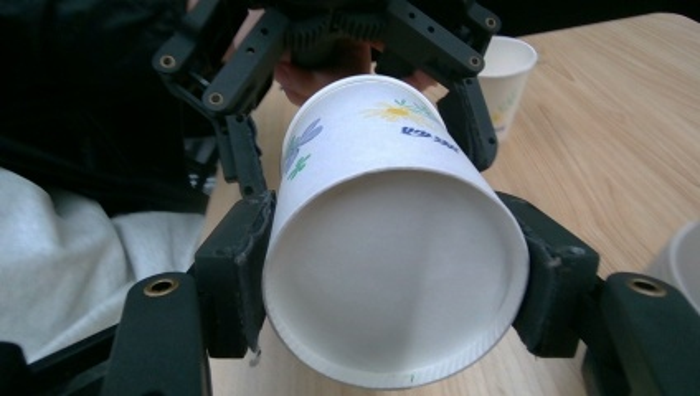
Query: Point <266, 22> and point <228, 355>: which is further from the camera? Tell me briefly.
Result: Point <266, 22>, it's more distant.
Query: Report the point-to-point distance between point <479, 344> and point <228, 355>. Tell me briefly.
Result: Best guess: 2 inches.
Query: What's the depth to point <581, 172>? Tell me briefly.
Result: 12 inches from the camera.
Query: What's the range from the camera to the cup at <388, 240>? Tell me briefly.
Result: Somewhere near 3 inches.
